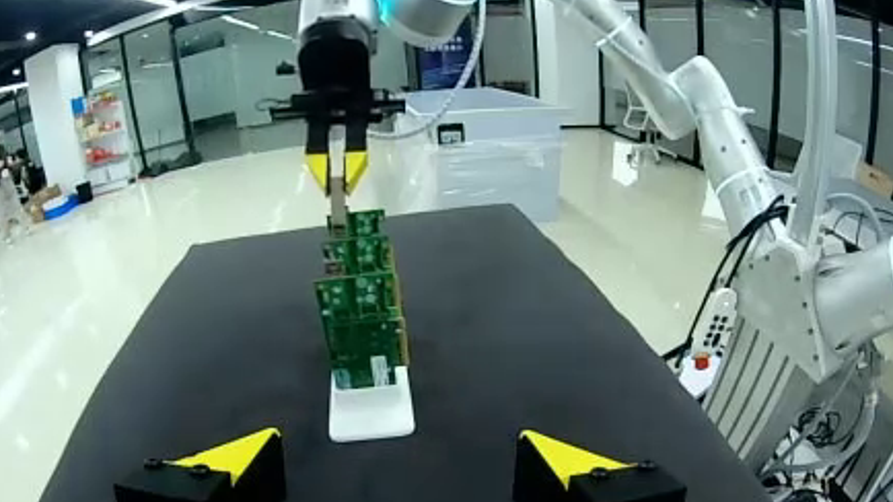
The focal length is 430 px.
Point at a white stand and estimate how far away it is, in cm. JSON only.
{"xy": [377, 412], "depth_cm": 40.1}
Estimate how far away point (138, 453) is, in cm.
35.4
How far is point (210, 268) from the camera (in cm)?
74.7
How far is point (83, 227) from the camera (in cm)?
381.0
